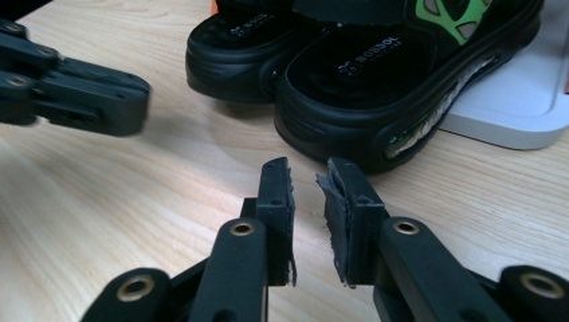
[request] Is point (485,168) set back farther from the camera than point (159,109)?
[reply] No
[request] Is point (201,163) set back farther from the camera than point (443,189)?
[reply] Yes
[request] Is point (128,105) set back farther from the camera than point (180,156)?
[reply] No
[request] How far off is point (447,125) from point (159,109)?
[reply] Around 18.6 cm
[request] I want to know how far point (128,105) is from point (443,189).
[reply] Around 15.2 cm
